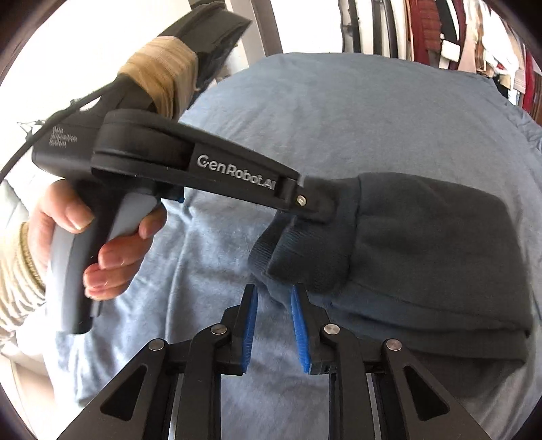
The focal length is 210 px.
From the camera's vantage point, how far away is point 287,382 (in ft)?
0.45

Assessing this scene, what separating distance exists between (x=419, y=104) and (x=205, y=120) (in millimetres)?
554

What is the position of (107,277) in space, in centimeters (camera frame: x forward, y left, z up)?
(9.1, 9.7, -2.6)

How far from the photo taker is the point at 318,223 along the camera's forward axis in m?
0.15

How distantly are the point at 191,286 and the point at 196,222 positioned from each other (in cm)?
8.9

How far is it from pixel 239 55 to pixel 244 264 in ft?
11.57

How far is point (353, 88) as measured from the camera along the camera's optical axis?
44.0 cm

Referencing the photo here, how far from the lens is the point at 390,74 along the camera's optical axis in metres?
0.52

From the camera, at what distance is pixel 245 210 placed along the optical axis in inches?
10.05

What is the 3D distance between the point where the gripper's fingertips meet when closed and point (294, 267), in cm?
2.5

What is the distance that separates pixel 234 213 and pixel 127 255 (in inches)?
6.63

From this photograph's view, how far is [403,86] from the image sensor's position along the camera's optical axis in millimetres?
440

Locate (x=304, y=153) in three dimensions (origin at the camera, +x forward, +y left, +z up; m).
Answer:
(0.291, -0.044, 0.116)

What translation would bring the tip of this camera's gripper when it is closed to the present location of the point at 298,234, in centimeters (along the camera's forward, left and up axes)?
(2.2, -1.6, 3.5)

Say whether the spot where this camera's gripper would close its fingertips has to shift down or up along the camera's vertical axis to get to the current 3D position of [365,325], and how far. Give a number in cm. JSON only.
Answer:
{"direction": "down", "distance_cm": 3.1}

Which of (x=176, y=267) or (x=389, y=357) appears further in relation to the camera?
(x=176, y=267)

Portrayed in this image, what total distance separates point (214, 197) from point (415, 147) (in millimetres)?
321

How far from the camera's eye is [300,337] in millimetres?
78

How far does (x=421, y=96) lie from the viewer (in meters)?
0.39

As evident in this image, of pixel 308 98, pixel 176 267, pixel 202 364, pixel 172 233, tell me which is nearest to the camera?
pixel 202 364

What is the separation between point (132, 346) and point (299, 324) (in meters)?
0.19

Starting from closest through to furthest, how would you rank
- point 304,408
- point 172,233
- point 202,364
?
1. point 202,364
2. point 304,408
3. point 172,233

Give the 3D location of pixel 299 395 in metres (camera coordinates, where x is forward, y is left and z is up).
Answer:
(0.127, -0.020, -0.127)

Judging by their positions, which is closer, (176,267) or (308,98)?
(176,267)

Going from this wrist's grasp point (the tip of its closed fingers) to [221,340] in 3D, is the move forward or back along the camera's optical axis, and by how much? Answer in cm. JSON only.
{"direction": "back", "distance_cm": 6.0}

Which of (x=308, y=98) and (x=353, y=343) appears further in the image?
(x=308, y=98)

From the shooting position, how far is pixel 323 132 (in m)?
0.32
